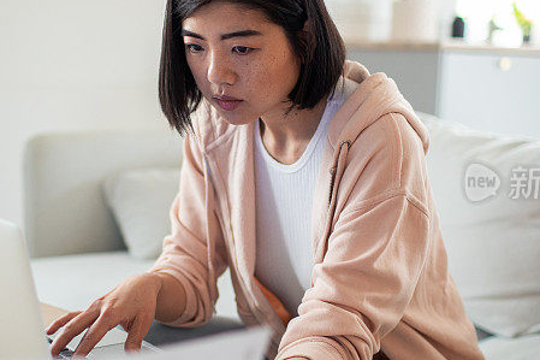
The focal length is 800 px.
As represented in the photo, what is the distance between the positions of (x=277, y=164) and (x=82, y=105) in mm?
1816

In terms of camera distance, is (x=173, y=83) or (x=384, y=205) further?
(x=173, y=83)

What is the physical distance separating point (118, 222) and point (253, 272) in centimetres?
114

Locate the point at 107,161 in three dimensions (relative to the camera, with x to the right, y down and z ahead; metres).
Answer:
(-0.49, -0.05, 2.39)

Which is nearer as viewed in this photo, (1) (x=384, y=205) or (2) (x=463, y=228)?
(1) (x=384, y=205)

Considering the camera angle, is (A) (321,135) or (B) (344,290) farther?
(A) (321,135)

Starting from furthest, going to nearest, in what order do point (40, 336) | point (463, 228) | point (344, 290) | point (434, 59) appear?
point (434, 59), point (463, 228), point (344, 290), point (40, 336)

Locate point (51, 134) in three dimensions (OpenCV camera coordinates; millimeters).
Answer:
(-639, -133, 2323)

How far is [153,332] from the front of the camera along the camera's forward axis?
1265 mm

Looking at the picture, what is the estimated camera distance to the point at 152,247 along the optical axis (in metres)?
2.21

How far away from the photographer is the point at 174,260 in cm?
129

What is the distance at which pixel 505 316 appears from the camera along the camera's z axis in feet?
5.43

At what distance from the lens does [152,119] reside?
311 centimetres

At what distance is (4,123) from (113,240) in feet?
2.12

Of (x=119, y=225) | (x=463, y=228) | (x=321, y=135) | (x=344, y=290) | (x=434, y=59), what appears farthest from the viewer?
(x=434, y=59)

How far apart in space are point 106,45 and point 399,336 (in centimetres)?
208

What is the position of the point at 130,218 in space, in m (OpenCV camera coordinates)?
(-0.39, 0.11, 2.25)

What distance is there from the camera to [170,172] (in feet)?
7.81

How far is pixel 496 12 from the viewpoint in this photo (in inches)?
170

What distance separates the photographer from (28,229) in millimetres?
2309

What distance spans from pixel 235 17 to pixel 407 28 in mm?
2661

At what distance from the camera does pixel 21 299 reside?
692mm

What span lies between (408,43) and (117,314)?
2.72m
